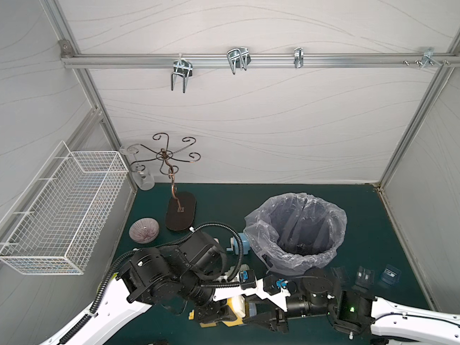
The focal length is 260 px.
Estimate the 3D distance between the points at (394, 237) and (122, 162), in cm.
104.5
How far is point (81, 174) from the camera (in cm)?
82.2
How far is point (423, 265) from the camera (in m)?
1.006
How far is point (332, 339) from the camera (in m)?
0.809
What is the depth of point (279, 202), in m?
0.784
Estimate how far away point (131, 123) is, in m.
1.006
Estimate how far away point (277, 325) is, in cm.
56.5
